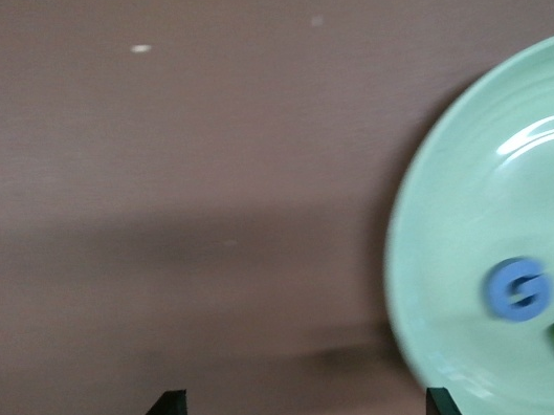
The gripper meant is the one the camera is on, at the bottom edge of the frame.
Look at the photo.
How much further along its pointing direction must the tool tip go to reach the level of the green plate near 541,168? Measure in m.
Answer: 0.04m.
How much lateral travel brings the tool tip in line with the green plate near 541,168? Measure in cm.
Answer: 11cm to the right.
